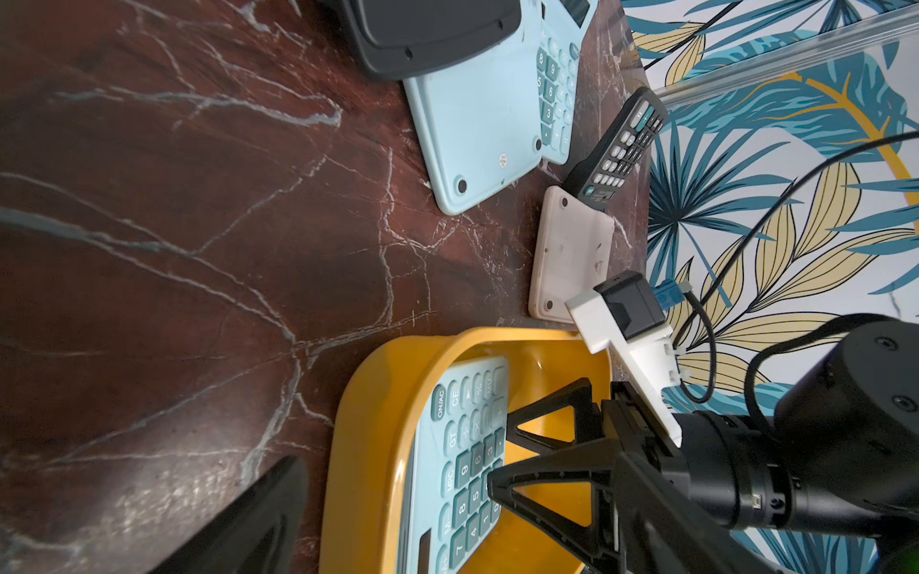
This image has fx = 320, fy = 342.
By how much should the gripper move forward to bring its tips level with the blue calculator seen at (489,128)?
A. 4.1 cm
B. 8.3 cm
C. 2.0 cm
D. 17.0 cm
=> D
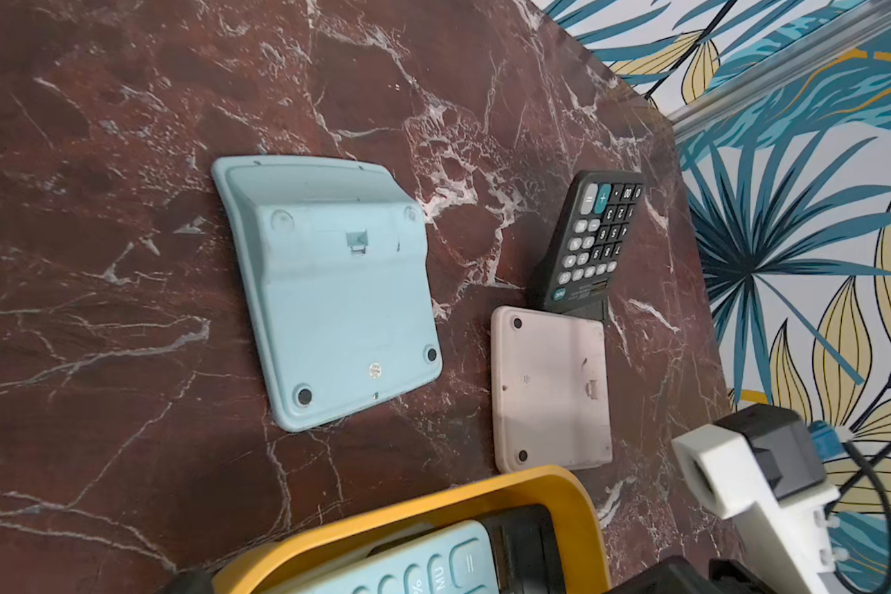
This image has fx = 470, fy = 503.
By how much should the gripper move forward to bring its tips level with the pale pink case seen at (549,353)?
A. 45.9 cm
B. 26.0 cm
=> B
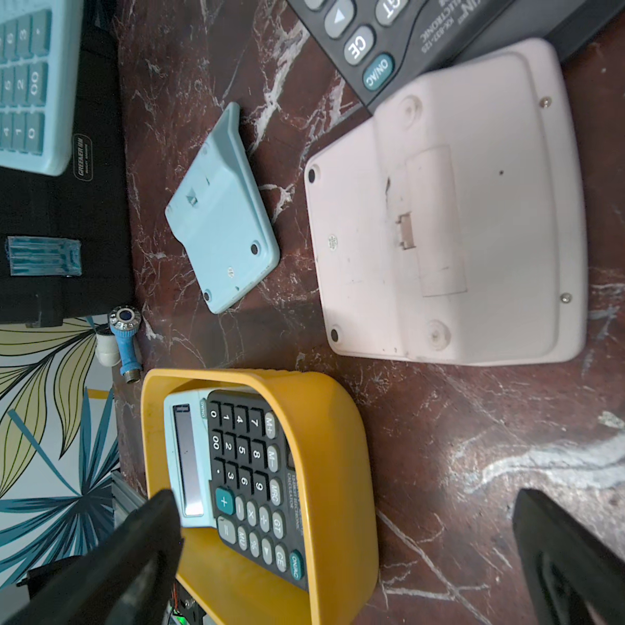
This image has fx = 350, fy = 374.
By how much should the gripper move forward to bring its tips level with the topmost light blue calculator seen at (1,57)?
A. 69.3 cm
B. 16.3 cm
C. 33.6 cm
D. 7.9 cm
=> B
